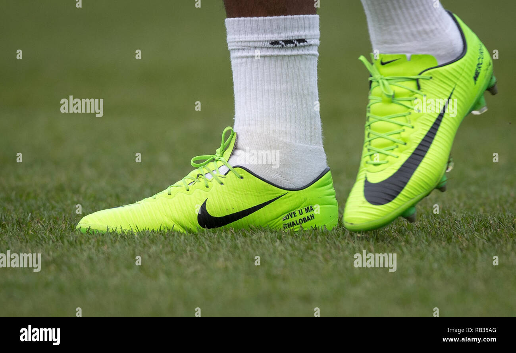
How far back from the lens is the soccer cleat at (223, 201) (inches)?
35.5 in

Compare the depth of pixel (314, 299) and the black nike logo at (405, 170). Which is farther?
the black nike logo at (405, 170)

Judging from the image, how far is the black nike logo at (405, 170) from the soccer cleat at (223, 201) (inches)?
8.2 in

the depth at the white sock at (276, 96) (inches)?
35.8 in

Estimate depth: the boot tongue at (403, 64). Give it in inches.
33.1 in

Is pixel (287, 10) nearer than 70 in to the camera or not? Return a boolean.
true

